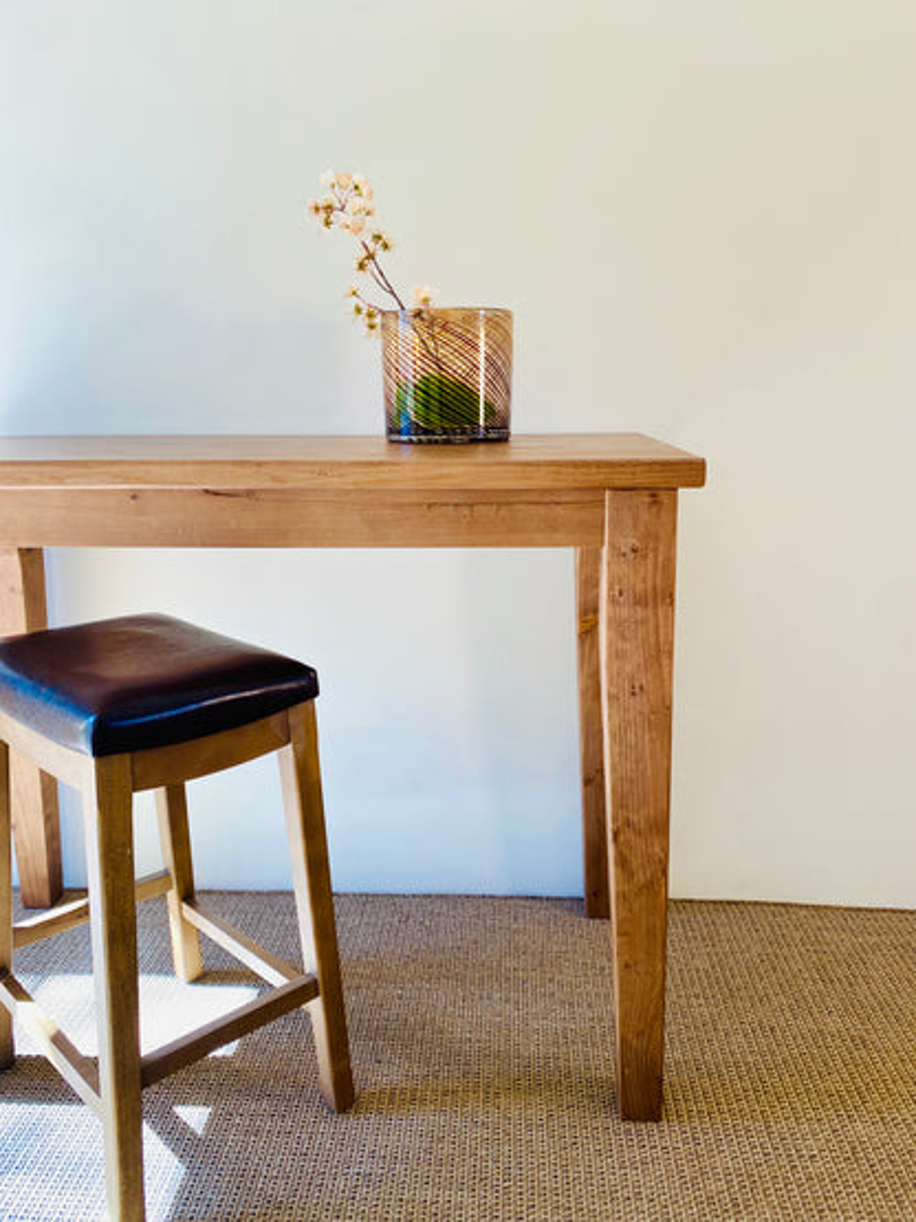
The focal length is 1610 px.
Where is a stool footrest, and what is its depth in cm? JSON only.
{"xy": [227, 1029], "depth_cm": 209.7}
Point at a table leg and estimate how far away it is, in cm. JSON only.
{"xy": [637, 776], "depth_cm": 214.9}
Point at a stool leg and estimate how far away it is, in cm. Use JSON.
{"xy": [315, 901], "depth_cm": 215.8}
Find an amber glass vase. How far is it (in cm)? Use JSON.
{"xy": [448, 373], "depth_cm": 232.1}
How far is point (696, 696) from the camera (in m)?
2.804
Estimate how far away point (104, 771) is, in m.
1.939
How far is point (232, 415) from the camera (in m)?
2.767
